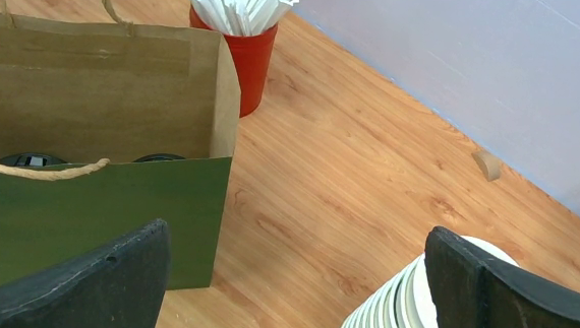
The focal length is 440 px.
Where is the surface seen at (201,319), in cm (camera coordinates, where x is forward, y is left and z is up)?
(47.6, 9.5, -17.0)

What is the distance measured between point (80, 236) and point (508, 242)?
55.6 cm

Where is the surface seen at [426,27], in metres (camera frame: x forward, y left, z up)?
(0.637, -0.202, 0.200)

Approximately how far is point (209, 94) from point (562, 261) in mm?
566

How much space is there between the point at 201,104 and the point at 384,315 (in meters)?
0.232

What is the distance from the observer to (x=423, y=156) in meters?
0.662

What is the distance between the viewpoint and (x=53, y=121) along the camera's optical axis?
382 mm

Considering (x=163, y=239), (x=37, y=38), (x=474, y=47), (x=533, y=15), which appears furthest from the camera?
(x=474, y=47)

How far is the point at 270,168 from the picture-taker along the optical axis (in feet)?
1.949

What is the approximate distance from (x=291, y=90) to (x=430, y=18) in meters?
0.229

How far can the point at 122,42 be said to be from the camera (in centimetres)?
32.5

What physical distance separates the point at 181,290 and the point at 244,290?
0.229 feet

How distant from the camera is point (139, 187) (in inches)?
11.13

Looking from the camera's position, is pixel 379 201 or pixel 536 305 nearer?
pixel 536 305

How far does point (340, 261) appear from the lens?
1.788 feet

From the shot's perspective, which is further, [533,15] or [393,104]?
[393,104]

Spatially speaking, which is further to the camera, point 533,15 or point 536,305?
point 533,15

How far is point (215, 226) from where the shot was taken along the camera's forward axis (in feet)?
1.159

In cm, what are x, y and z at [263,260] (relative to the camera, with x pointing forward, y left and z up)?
(52.4, 3.2, -11.6)

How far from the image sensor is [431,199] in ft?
2.051

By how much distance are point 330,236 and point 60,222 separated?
0.332m

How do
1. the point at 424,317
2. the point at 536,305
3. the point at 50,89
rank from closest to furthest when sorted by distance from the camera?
the point at 536,305 < the point at 424,317 < the point at 50,89

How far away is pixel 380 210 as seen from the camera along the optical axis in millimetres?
596
